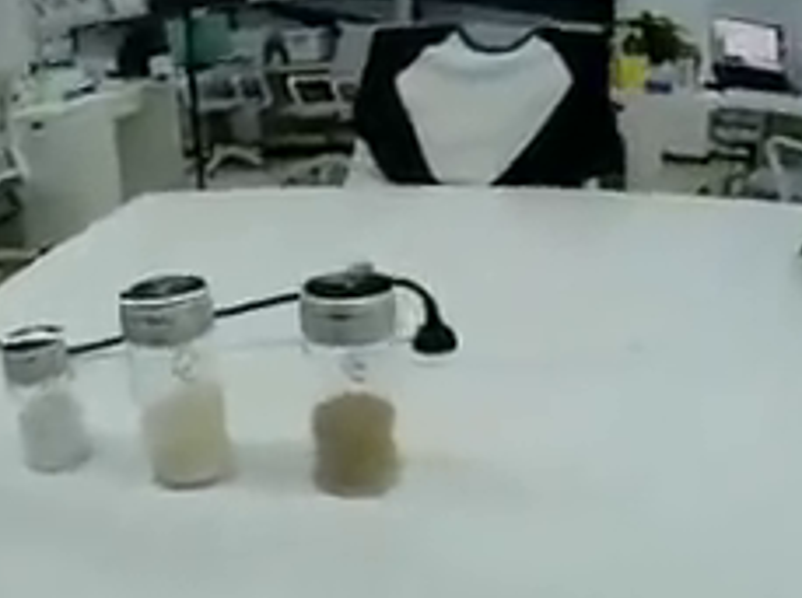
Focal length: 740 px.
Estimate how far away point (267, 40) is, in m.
4.738
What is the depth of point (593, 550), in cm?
37.2
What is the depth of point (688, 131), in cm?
368.5
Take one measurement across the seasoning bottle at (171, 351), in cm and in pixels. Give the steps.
True size ~ 12.9 cm
Endpoints: (163, 278), (188, 487)
Size in the image = sqrt((188 - 163)**2 + (487 - 278)**2) = 210 px
